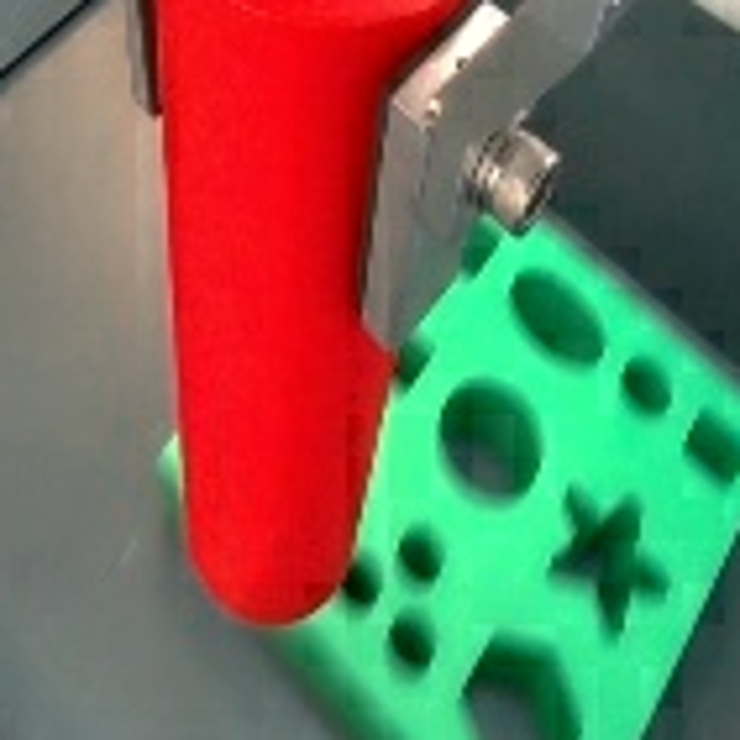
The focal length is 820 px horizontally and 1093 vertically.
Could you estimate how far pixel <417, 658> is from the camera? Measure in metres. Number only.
0.408
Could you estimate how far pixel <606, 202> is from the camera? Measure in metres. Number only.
0.529
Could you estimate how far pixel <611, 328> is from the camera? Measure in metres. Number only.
0.469
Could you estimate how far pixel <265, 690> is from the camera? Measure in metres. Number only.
0.412
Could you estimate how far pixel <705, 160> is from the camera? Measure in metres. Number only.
0.476
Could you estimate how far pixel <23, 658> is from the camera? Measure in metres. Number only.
0.398
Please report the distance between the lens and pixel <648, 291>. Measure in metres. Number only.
0.545
